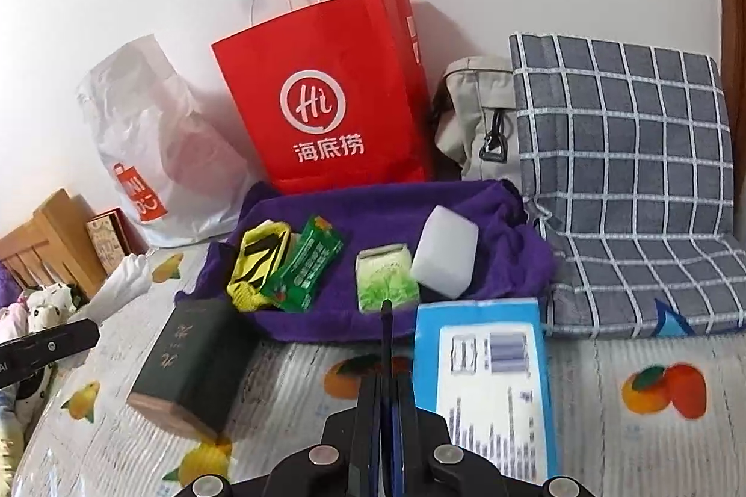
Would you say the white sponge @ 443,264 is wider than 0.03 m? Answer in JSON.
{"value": true}
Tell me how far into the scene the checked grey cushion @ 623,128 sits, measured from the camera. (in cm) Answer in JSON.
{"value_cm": 28.9}
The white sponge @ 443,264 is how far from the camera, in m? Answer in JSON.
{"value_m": 0.320}
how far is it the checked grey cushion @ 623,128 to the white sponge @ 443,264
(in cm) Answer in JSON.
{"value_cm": 23.5}
